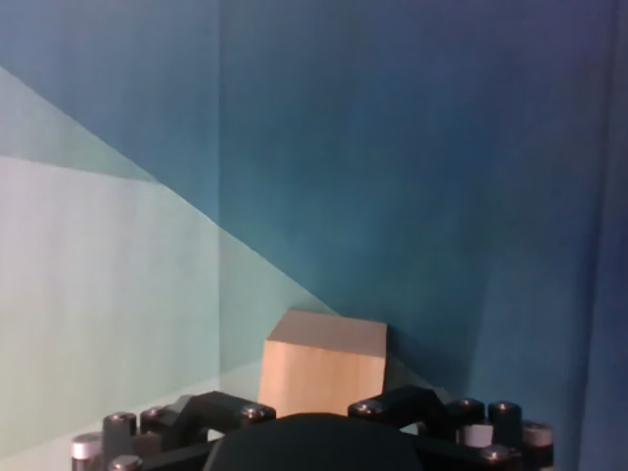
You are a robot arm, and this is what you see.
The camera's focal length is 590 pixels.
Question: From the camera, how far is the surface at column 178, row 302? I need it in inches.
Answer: The surface at column 178, row 302 lies at roughly 13.2 inches from the camera.

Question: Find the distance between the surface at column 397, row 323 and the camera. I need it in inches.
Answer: The surface at column 397, row 323 has a depth from the camera of 12.7 inches.

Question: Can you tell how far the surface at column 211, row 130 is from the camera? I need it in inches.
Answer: The distance between the lens and the surface at column 211, row 130 is 12.6 inches.

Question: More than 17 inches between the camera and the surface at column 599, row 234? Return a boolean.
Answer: False

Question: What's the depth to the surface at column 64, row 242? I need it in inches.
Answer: In camera coordinates, the surface at column 64, row 242 has a depth of 13.3 inches.

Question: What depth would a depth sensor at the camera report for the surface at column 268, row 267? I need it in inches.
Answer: The range from the camera to the surface at column 268, row 267 is 12.9 inches.

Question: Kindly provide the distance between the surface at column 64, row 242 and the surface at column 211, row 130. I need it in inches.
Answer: A string stretched from the surface at column 64, row 242 to the surface at column 211, row 130 would measure 4.2 inches.

